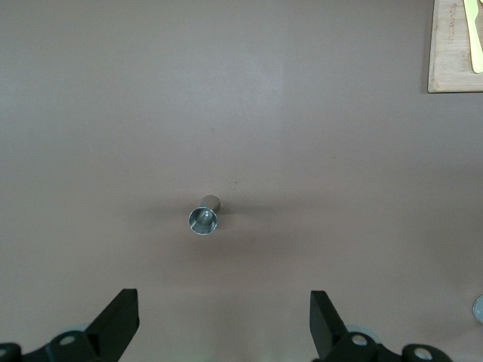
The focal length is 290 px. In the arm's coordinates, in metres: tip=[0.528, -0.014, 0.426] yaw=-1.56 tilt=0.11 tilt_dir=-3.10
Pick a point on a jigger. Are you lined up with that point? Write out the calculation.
Jigger: pixel (204, 216)
Going straight down, the gripper lands at: (238, 172)
Gap right in the image ≈ -0.058 m
Gap up in the image ≈ -0.061 m
Image right, in the arm's axes = (cos(yaw), sin(yaw)) = (cos(-1.56), sin(-1.56)) = (0.011, -1.000)
Image up, in the arm's axes = (-sin(yaw), cos(yaw)) = (1.000, 0.011)
Move = gap right × image right + gap up × image up = -0.058 × (0.011, -1.000) + (-0.061) × (1.000, 0.011) = (-0.062, 0.057) m
New position = tip + move = (0.528, -0.014) + (-0.062, 0.057) = (0.466, 0.043) m
Distance to move = √((-0.062)² + 0.057²) = 0.084 m
Lined up (within 0.02 m)? 0.084 ≥ 0.02, so no
